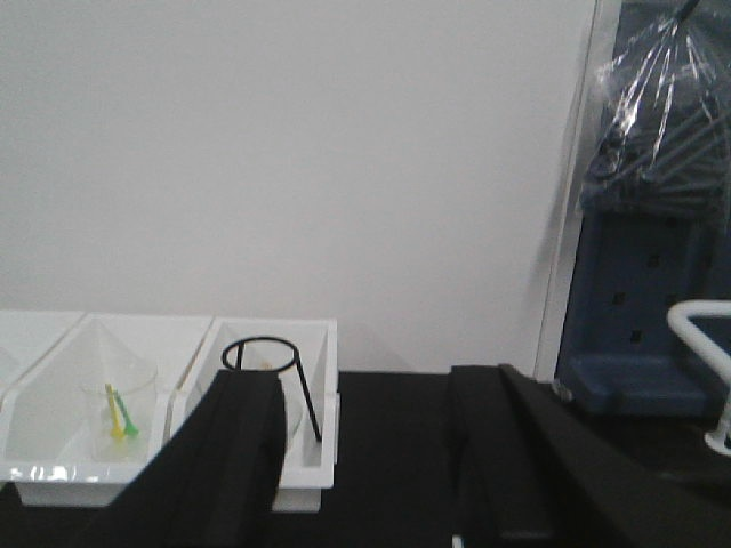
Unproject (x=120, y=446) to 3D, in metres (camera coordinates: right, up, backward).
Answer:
(-0.271, -0.207, -0.627)

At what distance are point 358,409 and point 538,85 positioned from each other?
468 mm

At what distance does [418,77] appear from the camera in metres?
0.695

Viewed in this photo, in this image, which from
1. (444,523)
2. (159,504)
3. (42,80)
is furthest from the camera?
(42,80)

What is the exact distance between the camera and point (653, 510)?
0.221 ft

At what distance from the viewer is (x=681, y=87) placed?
0.641 meters

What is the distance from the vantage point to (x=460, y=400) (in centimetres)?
10.1

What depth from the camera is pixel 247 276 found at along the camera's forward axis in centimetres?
77.1

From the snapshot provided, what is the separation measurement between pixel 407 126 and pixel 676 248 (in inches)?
15.03

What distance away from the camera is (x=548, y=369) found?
813 mm

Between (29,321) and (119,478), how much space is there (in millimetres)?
306

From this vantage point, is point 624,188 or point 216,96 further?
point 216,96

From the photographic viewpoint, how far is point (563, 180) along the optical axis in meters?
0.738

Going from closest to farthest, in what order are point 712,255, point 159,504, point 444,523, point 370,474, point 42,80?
point 159,504 < point 444,523 < point 370,474 < point 42,80 < point 712,255

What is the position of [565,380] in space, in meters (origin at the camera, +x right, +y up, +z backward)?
(0.271, -0.166, -0.778)

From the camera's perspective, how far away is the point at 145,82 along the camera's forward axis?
27.11 inches

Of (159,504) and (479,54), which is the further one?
(479,54)

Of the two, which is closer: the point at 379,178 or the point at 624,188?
the point at 624,188

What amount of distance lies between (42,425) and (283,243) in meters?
0.338

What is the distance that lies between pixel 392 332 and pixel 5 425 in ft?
1.523

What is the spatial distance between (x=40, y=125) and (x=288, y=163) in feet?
1.004

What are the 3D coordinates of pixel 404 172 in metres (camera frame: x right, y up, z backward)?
(0.049, 0.111, -0.730)

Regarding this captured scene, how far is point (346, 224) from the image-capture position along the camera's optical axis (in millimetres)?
750
